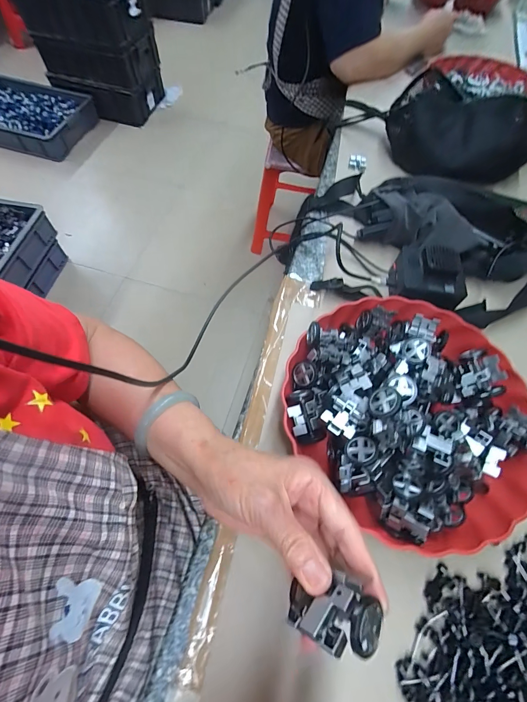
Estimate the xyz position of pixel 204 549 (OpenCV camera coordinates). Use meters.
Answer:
(-0.055, 0.186, 0.289)

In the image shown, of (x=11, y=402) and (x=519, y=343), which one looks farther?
(x=519, y=343)

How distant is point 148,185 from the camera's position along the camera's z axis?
5.327 feet

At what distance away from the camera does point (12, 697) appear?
15.2 centimetres

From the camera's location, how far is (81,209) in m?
1.48

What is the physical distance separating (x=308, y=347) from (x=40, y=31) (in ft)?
7.16

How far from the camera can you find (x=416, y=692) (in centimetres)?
23.9

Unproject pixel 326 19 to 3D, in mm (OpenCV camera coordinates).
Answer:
(130, -685, 635)

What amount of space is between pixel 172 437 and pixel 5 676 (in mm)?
144

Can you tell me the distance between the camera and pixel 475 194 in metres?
0.45

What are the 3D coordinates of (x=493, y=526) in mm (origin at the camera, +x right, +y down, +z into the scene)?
(197, 150, 263)

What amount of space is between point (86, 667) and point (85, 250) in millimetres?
1499

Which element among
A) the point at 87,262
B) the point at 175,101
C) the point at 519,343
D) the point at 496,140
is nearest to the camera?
the point at 519,343

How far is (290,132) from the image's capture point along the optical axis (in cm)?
88.1

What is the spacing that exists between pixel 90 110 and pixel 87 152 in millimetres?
268

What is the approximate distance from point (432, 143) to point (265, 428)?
0.53 meters

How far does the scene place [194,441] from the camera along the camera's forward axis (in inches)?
9.56

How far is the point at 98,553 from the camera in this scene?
0.21 meters

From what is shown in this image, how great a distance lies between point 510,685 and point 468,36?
3.889 ft

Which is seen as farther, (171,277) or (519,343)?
(171,277)

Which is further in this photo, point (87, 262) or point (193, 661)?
point (87, 262)

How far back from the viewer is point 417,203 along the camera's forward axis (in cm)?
43.3

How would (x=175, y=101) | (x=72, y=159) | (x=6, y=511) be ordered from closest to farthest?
(x=6, y=511), (x=72, y=159), (x=175, y=101)
